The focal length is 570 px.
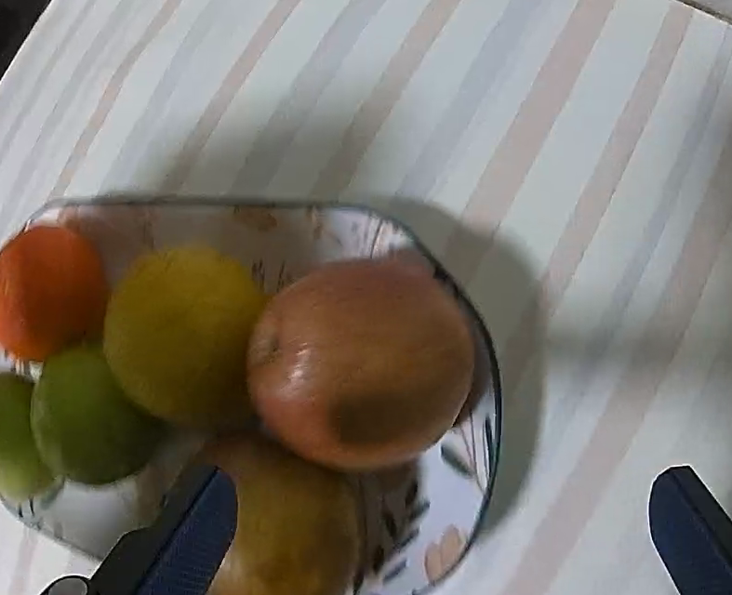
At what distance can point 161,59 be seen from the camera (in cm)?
28.5

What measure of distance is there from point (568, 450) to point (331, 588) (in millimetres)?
95

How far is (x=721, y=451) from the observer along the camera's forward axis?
0.567 feet

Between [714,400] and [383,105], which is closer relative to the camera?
[714,400]

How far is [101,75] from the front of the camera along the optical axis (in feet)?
0.981

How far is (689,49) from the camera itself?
19.9cm

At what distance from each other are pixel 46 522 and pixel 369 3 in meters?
0.288

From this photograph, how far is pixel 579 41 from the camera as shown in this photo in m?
0.215

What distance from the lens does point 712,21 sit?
197 mm

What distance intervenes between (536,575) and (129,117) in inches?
11.47

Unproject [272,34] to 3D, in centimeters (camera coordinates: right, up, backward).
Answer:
(-4.9, 13.0, -26.3)

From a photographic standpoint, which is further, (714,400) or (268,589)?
(714,400)

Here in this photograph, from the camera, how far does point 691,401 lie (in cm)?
18.0

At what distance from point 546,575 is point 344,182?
0.173m

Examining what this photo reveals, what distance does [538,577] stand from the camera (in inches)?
7.29

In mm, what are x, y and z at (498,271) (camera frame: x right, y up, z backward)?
(49, 10, -210)

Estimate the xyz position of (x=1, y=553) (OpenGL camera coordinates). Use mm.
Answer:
(-224, -148, -269)

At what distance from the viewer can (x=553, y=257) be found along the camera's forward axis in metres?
0.204

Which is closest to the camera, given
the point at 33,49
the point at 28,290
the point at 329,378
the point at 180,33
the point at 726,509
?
the point at 329,378

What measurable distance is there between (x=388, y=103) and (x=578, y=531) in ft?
0.613

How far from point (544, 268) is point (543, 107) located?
0.067 m

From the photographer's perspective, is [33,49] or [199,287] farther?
[33,49]

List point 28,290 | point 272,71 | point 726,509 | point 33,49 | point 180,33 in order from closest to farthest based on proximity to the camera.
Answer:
point 726,509, point 28,290, point 272,71, point 180,33, point 33,49
